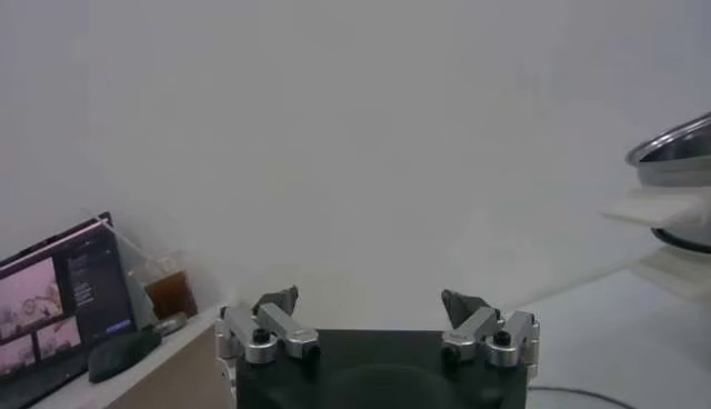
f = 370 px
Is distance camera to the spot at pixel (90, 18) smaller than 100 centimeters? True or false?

true

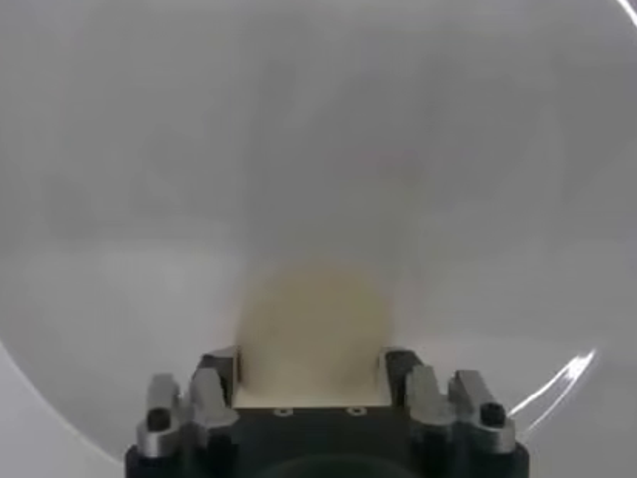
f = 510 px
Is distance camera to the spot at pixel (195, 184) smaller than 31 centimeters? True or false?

true

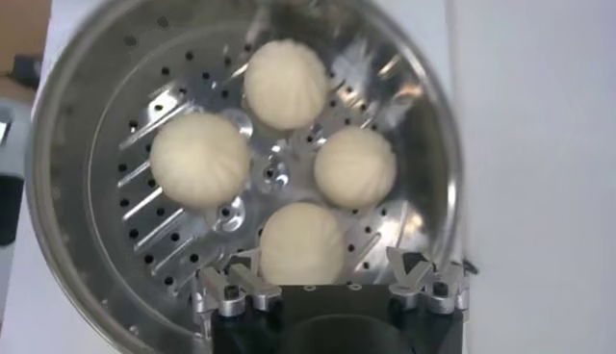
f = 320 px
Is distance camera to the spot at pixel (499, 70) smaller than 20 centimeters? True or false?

false

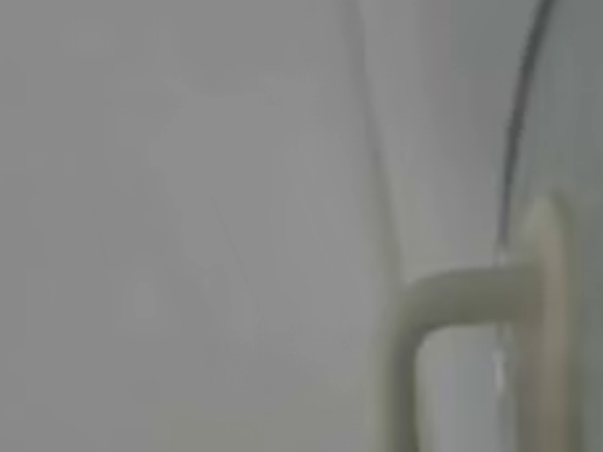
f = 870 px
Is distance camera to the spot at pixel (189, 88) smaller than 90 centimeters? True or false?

true

